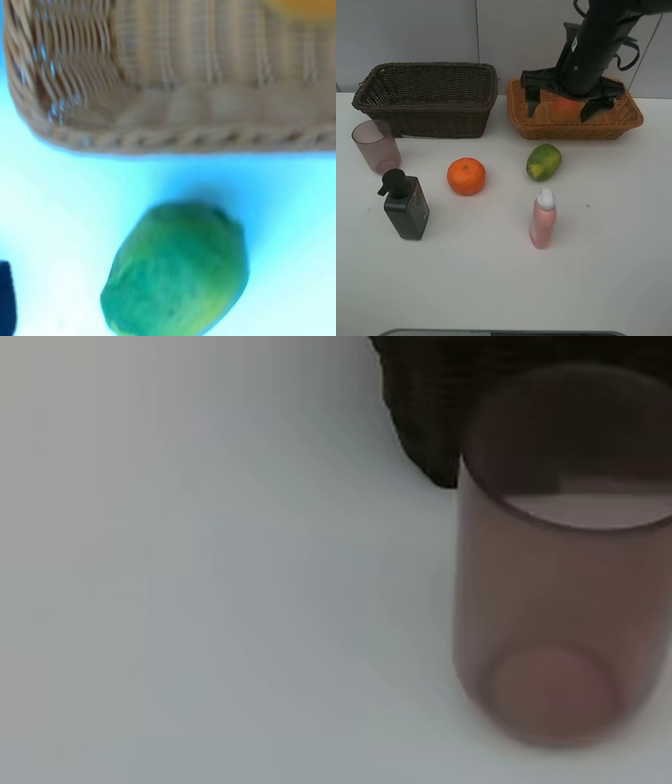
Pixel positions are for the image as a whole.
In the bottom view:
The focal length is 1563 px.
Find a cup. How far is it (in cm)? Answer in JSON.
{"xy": [577, 554], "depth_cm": 39.8}
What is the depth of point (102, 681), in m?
0.484
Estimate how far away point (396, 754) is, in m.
0.469
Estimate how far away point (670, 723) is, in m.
0.479
